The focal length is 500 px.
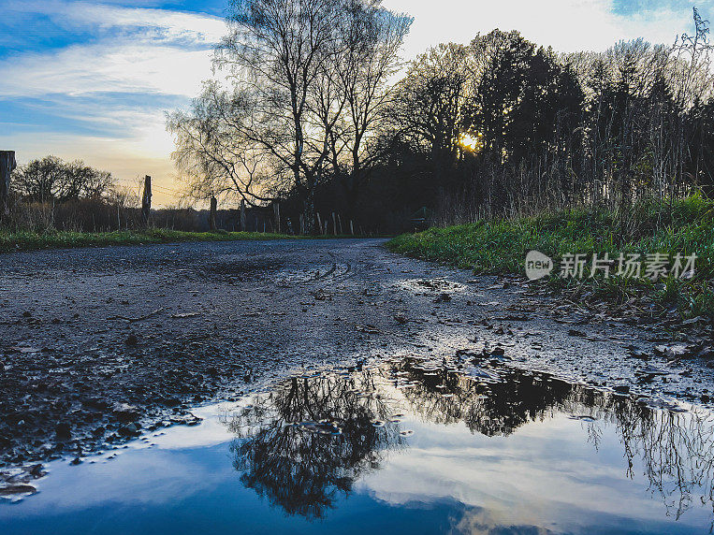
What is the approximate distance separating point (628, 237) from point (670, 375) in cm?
419

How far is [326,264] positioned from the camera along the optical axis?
9.45 meters

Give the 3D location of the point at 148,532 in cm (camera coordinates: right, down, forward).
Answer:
(-56, 71, 136)

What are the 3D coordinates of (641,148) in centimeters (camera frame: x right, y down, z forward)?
(423, -177, 746)

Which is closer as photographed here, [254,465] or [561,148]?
[254,465]

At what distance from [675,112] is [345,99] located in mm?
25153

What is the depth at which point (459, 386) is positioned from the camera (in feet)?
8.57

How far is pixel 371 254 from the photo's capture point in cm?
1240

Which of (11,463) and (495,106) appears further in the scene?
(495,106)

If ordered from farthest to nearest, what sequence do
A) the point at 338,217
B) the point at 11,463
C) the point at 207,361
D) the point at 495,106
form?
the point at 338,217, the point at 495,106, the point at 207,361, the point at 11,463

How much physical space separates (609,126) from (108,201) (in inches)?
671

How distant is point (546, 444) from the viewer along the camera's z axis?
6.38 ft

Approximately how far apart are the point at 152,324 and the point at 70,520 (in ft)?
8.71

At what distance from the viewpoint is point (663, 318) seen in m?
4.01

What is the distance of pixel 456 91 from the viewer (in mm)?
29878

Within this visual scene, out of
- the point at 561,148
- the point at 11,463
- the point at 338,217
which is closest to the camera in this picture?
the point at 11,463

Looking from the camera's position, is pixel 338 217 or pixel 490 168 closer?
pixel 490 168

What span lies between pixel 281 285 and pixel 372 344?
315 centimetres

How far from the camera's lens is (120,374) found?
2.66 m

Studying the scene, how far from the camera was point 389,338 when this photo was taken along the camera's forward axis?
12.0ft

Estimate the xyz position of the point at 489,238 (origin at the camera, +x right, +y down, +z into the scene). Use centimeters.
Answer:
(257, -57, 972)

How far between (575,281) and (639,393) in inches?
126

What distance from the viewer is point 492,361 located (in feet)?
10.2
